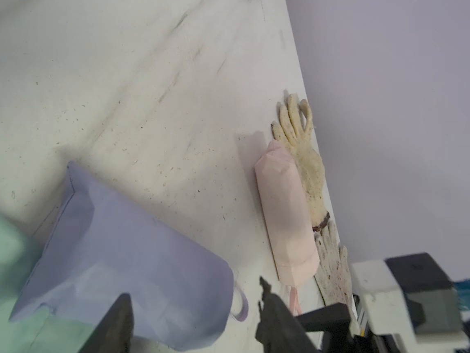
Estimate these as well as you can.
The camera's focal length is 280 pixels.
As the frame is displayed, does the smooth pale pink fabric roll sit down or up from the cream knitted work glove?
=> down
Is the gripper horizontally offset to the right of the smooth pale pink fabric roll?
=> no
How should the gripper move laterally to line up with the cream knitted work glove: to the right or to the left?
=> right
